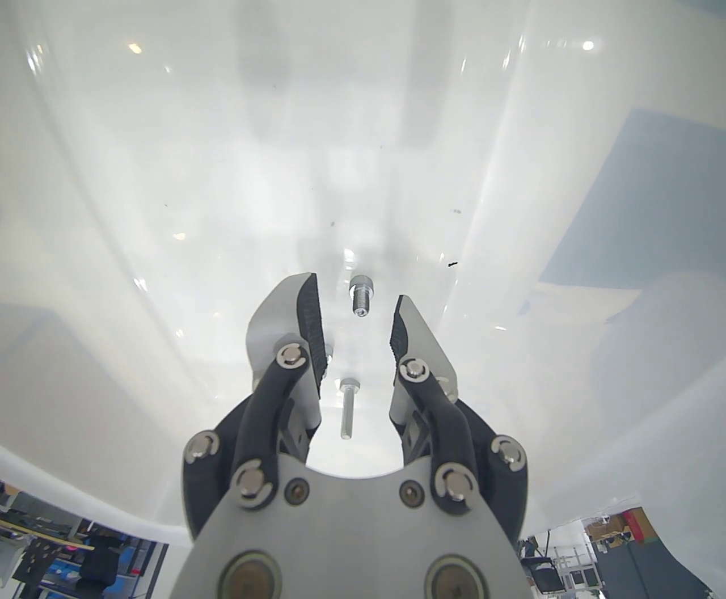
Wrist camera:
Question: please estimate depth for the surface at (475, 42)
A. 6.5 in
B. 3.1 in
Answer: B

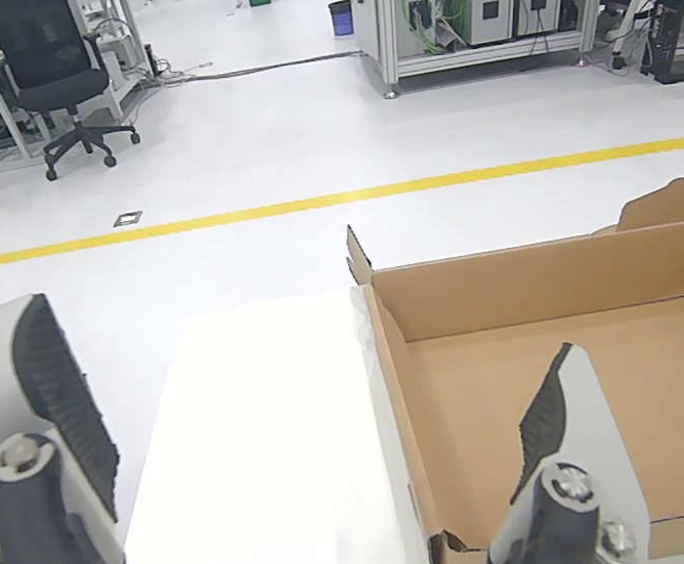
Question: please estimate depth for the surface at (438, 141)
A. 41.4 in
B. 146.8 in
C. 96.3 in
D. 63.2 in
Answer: C

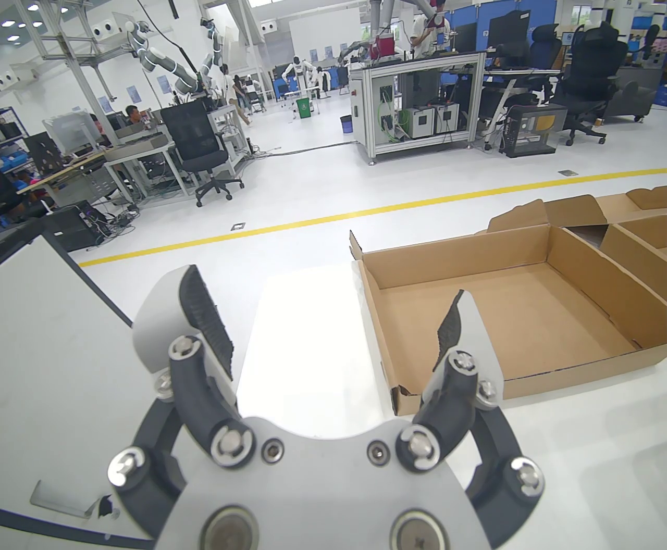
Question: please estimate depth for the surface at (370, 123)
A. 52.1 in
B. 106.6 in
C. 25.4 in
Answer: B

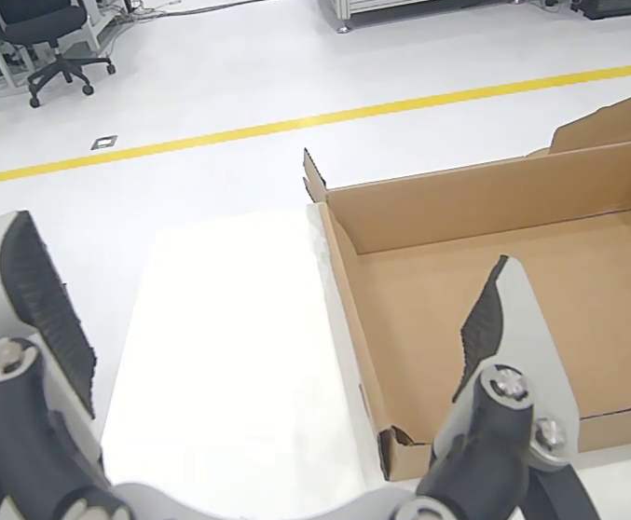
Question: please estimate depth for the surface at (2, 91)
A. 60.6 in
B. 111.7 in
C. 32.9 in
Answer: B

